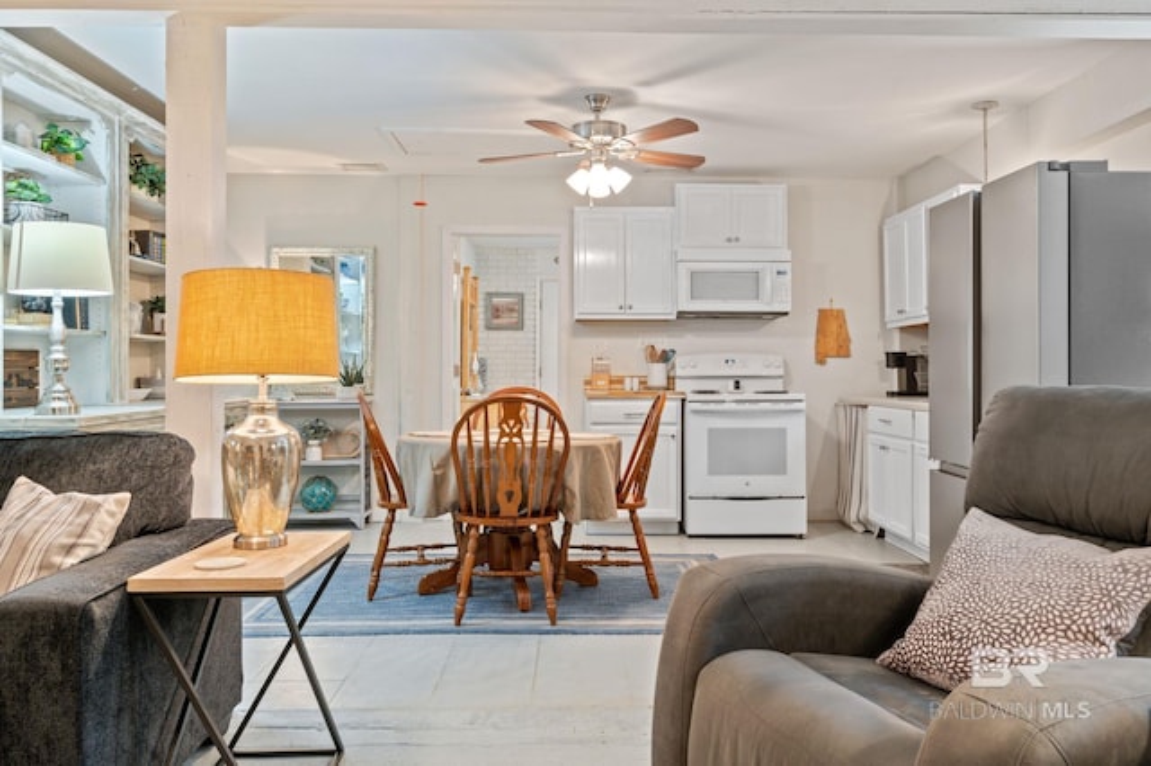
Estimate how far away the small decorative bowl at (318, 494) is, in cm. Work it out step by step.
Edge pixels: (299, 495), (338, 494)
True size ≈ 26.0 cm
Size in the image = √((338 − 299)² + (495 − 494)²) = 39 px
Focal length ≈ 820 px
Depth = focal length × true size / size in the image = 820 × 26.0 / 39 = 546.7 cm
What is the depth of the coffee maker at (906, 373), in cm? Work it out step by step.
Edge pixels: (906, 351), (906, 396)
True size ≈ 30.6 cm
Size in the image = 396 − 351 = 45 px
Depth = focal length × true size / size in the image = 820 × 30.6 / 45 = 557.6 cm
